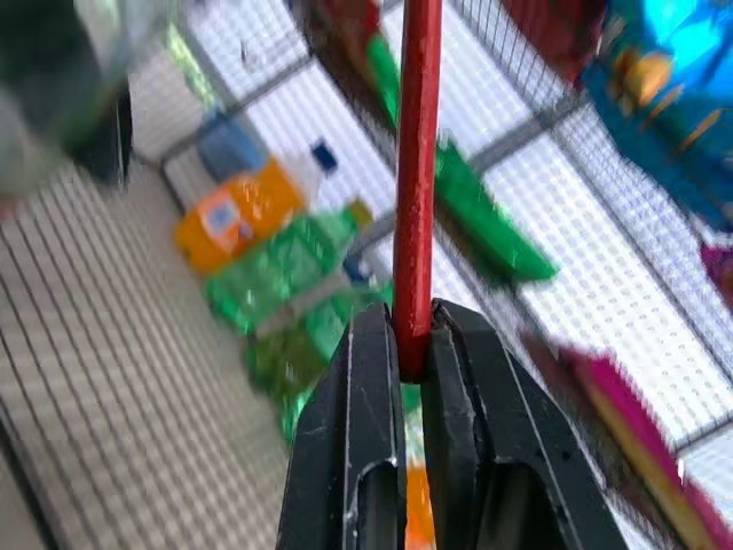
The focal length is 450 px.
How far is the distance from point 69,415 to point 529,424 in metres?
0.227

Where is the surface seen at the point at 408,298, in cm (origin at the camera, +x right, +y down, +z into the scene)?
(0.8, 0.5, 8.5)

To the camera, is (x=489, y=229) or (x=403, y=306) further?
(x=489, y=229)

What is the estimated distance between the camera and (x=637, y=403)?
20.0cm

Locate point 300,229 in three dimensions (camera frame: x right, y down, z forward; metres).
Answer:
(-0.056, -0.038, 0.401)

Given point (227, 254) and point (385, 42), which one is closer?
point (385, 42)

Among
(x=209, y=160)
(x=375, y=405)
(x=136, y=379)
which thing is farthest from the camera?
(x=209, y=160)

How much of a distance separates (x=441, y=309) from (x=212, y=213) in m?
0.354

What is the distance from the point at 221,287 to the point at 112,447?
203mm

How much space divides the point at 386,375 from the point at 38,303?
240 mm

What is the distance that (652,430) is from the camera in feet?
0.650

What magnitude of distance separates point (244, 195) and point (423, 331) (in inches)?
13.75

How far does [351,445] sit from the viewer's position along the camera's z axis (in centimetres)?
6.1

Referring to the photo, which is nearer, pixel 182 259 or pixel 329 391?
pixel 329 391

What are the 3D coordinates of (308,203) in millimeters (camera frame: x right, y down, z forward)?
(-51, -64, 416)

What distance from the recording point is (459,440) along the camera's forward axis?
0.063m

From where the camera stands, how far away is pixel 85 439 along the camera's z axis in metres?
0.214

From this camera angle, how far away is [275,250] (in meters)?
0.399

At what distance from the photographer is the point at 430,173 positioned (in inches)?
3.48

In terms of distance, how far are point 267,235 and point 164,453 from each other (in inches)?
8.09

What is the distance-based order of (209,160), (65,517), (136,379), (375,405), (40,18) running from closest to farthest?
(375,405)
(40,18)
(65,517)
(136,379)
(209,160)

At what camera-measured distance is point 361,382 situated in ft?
0.231

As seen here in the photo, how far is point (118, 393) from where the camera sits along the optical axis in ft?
0.820
